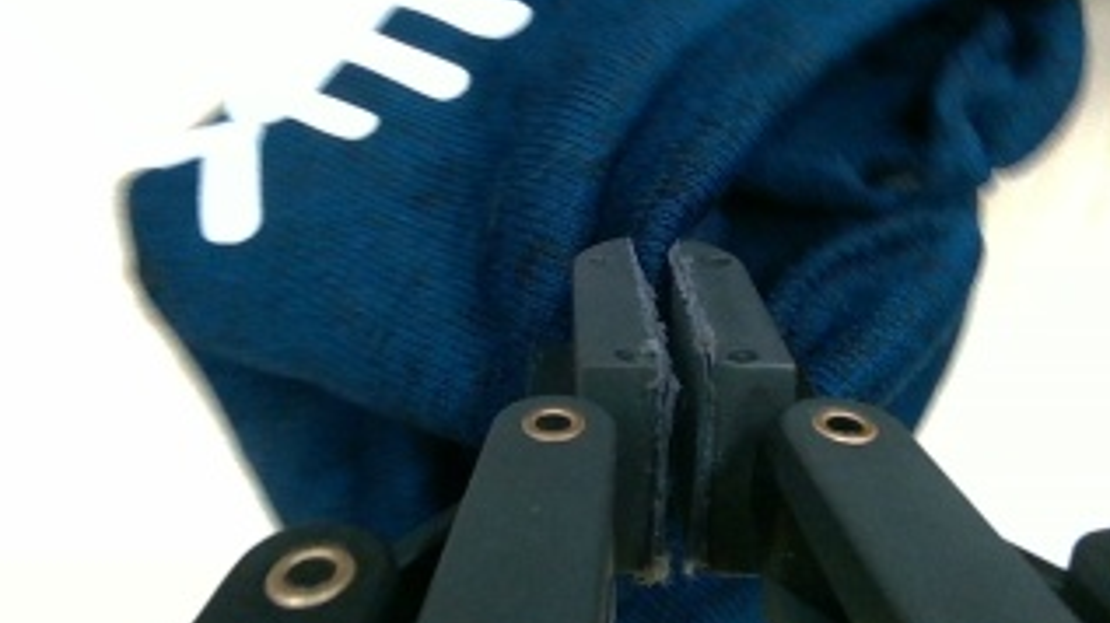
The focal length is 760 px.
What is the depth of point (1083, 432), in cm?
17.7
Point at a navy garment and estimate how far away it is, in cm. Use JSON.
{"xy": [768, 82], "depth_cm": 13.4}
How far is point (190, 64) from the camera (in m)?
0.260
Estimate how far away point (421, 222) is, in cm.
13.9
